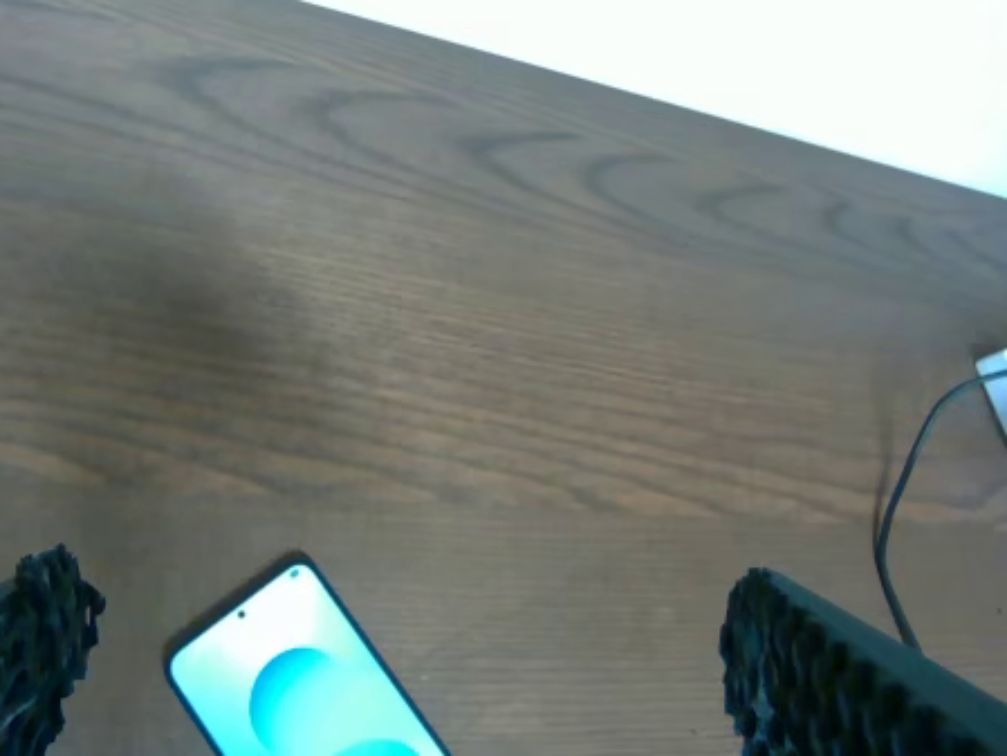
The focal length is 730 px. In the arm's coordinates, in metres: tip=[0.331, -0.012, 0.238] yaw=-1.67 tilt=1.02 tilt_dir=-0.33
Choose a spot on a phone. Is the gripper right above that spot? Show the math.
Phone: at (290, 689)
Where the gripper would land: (196, 713)
Gap right in the picture ≈ 0.037 m
Gap up in the picture ≈ 0.011 m
Picture right, in the arm's axes = (cos(yaw), sin(yaw)) = (cos(-1.67), sin(-1.67)) = (-0.099, -0.995)
Picture up, in the arm's axes = (-sin(yaw), cos(yaw)) = (0.995, -0.099)
Move = gap right × picture right + gap up × picture up = 0.037 × (-0.099, -0.995) + 0.011 × (0.995, -0.099) = (0.007, -0.038) m
Target = tip + move = (0.331, -0.012) + (0.007, -0.038) = (0.338, -0.050) m
Length of the move = √(0.007² + (-0.038)²) = 0.039 m
Lined up (within 0.02 m)? 0.039 ≥ 0.02, so no
